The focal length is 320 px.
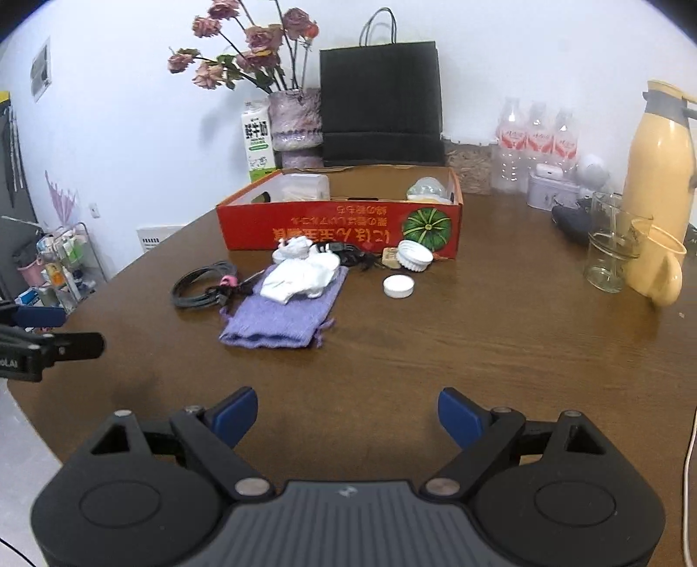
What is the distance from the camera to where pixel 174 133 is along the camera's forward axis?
836mm

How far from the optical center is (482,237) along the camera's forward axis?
42.3 cm

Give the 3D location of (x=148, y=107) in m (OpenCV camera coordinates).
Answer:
(-0.701, -0.723, 0.794)

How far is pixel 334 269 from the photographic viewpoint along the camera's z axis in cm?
33.7

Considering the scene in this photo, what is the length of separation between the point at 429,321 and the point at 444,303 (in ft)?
0.110

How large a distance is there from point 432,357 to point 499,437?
177 millimetres

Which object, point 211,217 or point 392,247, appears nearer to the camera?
point 392,247

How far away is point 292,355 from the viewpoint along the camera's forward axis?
0.862ft

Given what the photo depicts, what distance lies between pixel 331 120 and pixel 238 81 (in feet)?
1.205

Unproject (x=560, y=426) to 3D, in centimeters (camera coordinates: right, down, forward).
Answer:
(6.0, 3.2, 7.3)

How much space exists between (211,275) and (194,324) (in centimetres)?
10.1

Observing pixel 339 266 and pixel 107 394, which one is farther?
pixel 339 266

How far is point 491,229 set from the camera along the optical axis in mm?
449

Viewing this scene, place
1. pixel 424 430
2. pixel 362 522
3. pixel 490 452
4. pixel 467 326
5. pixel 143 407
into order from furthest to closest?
1. pixel 467 326
2. pixel 143 407
3. pixel 424 430
4. pixel 490 452
5. pixel 362 522

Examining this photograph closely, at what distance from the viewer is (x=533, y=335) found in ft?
0.843

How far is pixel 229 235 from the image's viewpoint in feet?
1.404

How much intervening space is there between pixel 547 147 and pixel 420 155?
279 mm

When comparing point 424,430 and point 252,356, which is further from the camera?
point 252,356

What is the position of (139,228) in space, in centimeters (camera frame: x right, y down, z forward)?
(-90.6, -37.0, 115.1)

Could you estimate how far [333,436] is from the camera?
0.199m

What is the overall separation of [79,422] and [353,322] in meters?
0.276

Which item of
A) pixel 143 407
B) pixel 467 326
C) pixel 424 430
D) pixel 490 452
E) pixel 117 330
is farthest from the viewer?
pixel 117 330

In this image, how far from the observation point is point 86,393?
0.763 feet
